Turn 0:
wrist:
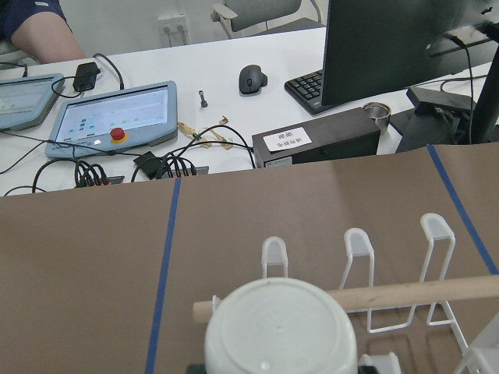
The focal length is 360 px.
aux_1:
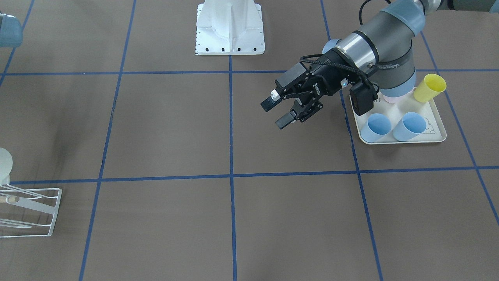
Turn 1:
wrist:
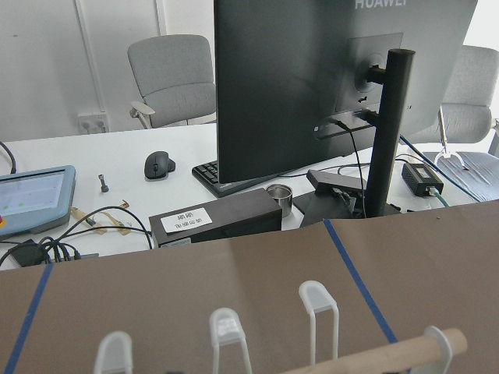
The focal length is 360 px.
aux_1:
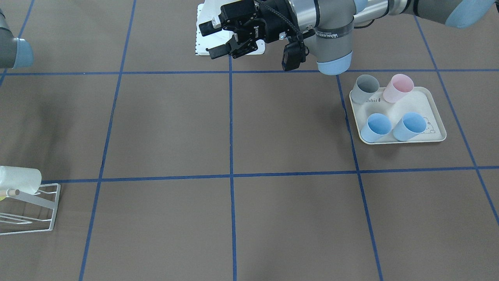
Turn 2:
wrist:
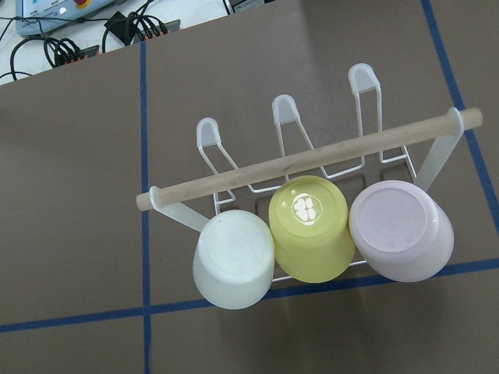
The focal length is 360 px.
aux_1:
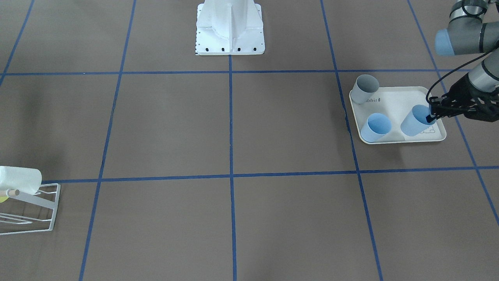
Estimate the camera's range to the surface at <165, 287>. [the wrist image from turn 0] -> 0.452 meters
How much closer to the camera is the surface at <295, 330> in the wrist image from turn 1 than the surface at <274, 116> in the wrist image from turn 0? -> 0.434 meters
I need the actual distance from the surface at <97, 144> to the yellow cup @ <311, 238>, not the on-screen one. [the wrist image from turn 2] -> 0.398 meters
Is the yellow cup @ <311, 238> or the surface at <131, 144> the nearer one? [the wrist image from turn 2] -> the yellow cup @ <311, 238>
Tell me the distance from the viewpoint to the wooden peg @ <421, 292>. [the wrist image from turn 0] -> 0.235 meters
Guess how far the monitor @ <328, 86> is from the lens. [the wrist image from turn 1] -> 0.581 meters
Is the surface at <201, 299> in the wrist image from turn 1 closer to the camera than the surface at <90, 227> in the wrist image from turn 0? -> yes
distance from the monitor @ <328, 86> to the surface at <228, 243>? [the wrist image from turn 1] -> 0.298 meters
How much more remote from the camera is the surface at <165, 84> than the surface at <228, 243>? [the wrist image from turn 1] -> 1.335 meters
